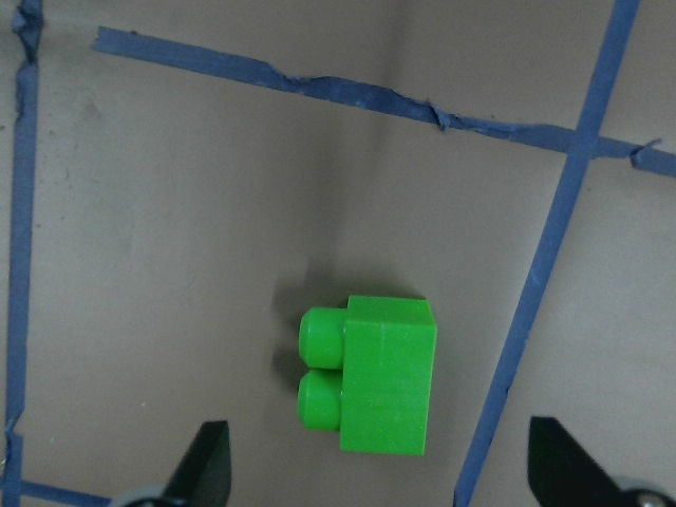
Between the green block at pixel <375, 388> and pixel <105, 338>, how far is it? Answer in mm. Just the number.
Answer:
136
Can you tell me whether the green block at pixel <375, 388> or pixel <105, 338> is closer to the camera?
Answer:
green block at pixel <375, 388>
What is the direct line distance between pixel <401, 397> and pixel <151, 340>? Answer in mm. Just the number.
Answer:
124
